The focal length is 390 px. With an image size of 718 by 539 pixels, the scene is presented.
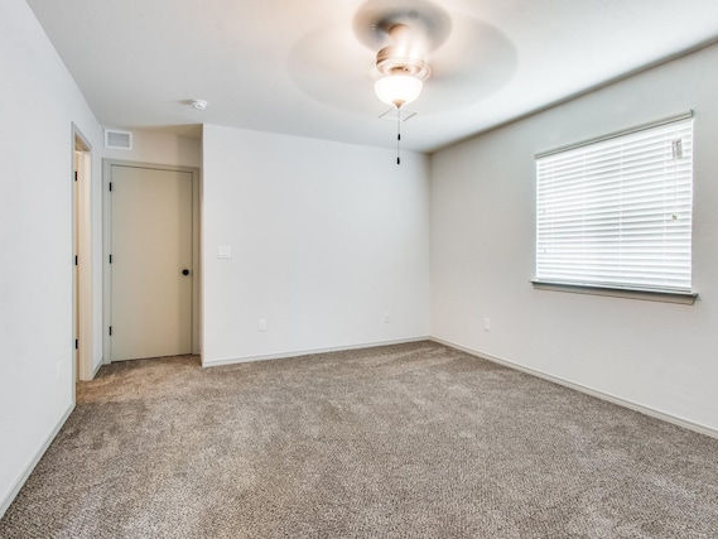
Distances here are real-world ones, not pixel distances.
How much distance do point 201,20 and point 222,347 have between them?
3.08m

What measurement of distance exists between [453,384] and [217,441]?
6.83 ft

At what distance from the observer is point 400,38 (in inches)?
94.1

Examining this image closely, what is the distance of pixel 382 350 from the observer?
4865 millimetres

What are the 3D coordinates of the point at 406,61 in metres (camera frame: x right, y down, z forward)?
(0.31, -1.35, 2.52)

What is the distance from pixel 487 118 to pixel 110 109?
11.8 feet

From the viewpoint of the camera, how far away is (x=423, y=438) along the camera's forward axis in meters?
2.54

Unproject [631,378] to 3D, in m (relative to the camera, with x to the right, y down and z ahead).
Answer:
(2.13, 0.85, 3.00)

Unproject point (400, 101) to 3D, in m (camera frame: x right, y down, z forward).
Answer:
(0.29, -1.16, 2.70)

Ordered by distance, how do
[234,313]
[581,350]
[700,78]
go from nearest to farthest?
[700,78] < [581,350] < [234,313]

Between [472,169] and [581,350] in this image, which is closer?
[581,350]

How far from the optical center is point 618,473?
2113 mm

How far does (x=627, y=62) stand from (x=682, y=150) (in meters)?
0.73

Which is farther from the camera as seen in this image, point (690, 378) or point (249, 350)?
point (249, 350)

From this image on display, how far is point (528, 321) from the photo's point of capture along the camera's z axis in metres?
3.91

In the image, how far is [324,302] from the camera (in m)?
4.79

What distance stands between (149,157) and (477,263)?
13.0ft

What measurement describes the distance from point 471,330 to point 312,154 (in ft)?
9.28

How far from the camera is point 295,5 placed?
2154 mm

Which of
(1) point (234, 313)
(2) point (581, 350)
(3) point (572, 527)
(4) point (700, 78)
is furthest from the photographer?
(1) point (234, 313)

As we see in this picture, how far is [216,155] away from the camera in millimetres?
4207

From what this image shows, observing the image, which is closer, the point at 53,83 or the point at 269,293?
the point at 53,83

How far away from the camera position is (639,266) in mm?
2945
